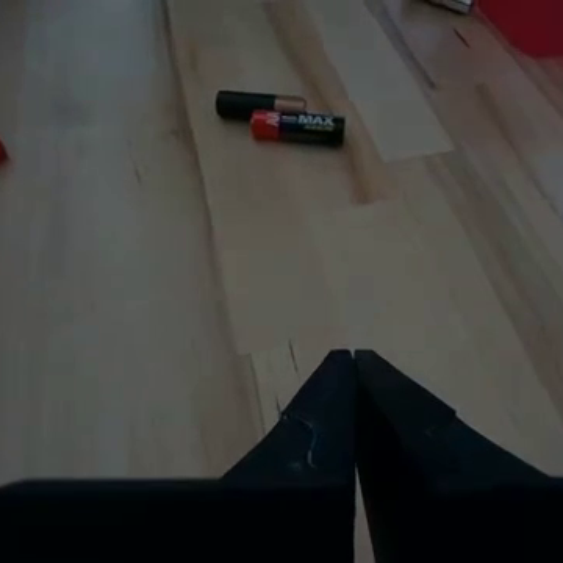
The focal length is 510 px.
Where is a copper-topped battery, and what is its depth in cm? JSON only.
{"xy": [238, 103], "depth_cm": 27.1}
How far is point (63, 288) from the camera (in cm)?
21.7
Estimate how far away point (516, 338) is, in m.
0.205
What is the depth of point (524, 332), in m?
0.207
